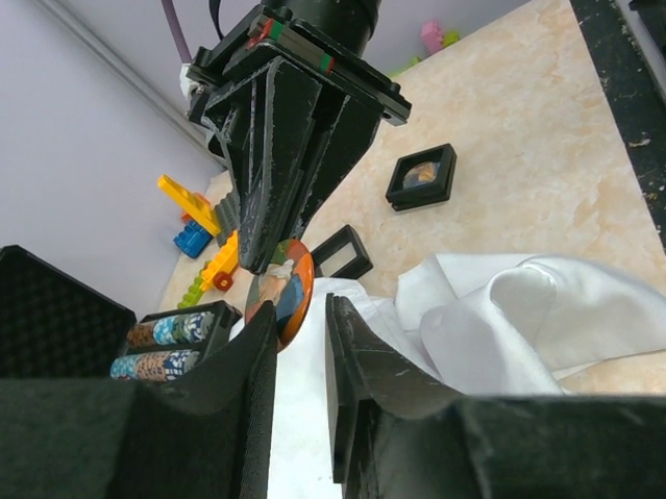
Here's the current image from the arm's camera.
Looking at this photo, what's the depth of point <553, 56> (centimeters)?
52.7 cm
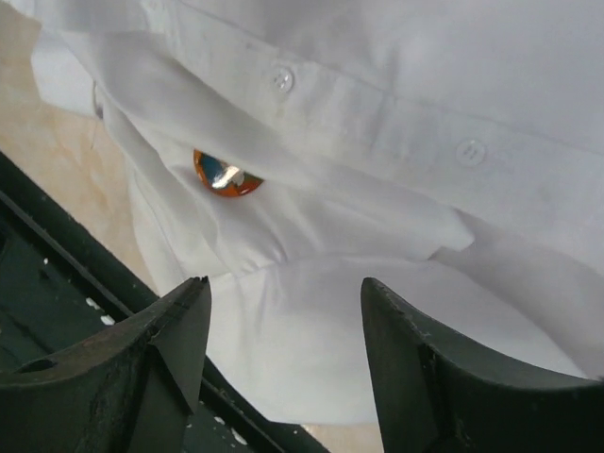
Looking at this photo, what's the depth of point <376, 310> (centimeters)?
12.5 cm
